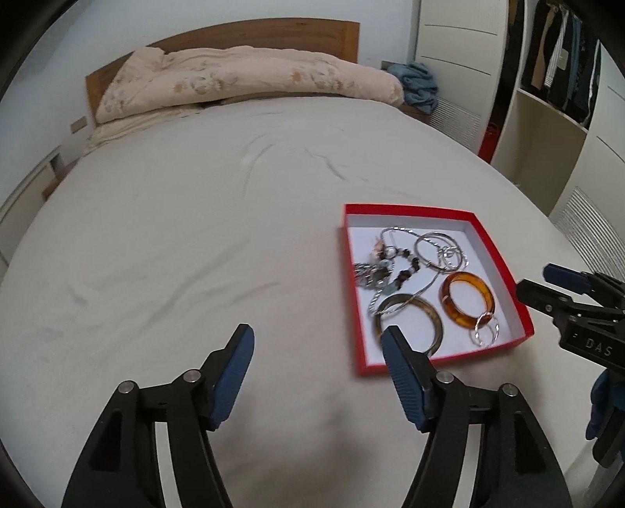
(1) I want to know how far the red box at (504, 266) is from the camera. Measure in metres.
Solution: 0.234
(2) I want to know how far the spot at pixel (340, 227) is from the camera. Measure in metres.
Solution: 0.320
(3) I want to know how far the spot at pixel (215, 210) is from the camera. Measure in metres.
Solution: 0.340
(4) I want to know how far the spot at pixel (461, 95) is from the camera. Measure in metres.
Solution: 0.978
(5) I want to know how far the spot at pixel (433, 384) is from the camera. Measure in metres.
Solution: 0.070
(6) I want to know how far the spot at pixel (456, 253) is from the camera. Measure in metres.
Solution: 0.289
